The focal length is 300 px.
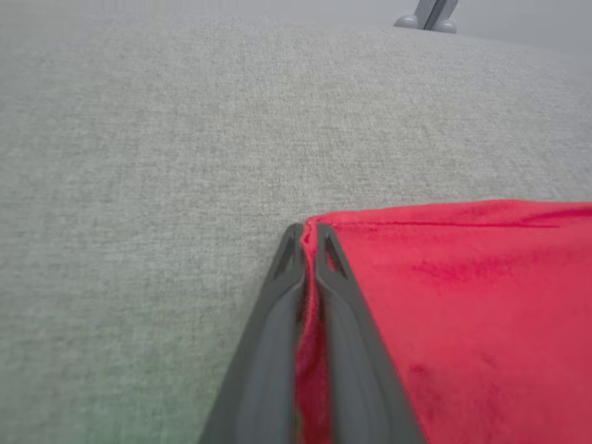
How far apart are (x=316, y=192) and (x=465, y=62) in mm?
137

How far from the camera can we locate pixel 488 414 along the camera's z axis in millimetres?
79

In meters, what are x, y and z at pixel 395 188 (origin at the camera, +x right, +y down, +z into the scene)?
(0.040, -0.013, 0.118)

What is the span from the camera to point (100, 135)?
121 mm

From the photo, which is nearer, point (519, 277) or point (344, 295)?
point (344, 295)

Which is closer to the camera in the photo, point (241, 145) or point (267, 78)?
point (241, 145)

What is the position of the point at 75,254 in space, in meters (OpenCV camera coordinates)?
(-0.069, 0.010, 0.098)

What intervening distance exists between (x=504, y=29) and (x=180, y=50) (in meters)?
0.57

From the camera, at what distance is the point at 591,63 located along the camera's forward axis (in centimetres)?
18.7

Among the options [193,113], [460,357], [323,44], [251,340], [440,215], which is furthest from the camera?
[323,44]

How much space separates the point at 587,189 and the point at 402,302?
4.54 inches

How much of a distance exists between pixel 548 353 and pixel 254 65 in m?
0.17

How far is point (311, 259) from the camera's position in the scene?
0.287 ft

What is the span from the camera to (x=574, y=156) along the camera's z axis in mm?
137

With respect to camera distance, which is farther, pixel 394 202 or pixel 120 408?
pixel 394 202

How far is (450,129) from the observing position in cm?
13.8

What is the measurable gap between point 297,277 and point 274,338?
1.7cm

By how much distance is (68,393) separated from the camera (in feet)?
0.27

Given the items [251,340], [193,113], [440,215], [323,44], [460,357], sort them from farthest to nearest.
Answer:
1. [323,44]
2. [193,113]
3. [440,215]
4. [460,357]
5. [251,340]

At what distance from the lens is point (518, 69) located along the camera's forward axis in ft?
0.56

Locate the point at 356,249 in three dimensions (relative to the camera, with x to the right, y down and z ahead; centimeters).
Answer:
(2.1, 0.9, 10.1)

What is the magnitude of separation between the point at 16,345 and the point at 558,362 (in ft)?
0.52

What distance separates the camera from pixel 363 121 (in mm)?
135
